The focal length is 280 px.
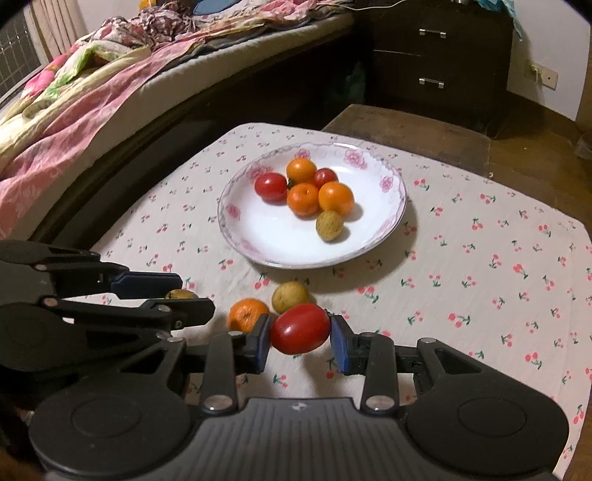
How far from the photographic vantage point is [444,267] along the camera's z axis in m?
0.22

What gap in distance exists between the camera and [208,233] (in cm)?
29.7

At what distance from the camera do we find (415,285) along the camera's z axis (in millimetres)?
219

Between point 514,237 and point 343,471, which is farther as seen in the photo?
point 514,237

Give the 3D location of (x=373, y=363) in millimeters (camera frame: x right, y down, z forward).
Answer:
(22, 32, 77)

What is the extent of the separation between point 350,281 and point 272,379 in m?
0.10

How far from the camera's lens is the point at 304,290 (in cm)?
21.2

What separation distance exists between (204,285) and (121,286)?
0.352 feet

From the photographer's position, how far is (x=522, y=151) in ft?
2.38

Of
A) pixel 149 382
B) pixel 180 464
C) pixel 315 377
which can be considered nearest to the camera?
pixel 180 464

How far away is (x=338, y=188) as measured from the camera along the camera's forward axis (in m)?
0.25

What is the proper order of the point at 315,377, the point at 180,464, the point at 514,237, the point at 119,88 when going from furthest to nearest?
the point at 119,88
the point at 514,237
the point at 315,377
the point at 180,464

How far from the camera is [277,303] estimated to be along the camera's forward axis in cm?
21.0

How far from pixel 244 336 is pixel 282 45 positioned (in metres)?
0.67

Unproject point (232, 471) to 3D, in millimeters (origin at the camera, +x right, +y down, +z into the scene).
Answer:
(-12, 37, 36)

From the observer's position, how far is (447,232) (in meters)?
0.24

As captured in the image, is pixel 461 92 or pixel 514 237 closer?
pixel 514 237

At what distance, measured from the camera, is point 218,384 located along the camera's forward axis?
0.212ft

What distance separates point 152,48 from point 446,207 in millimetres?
786

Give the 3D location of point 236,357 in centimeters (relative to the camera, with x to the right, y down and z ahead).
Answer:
(-2.3, 3.7, 9.5)

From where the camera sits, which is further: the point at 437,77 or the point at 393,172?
the point at 437,77

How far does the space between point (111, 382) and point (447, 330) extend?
216 millimetres

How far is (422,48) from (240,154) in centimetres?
81.0
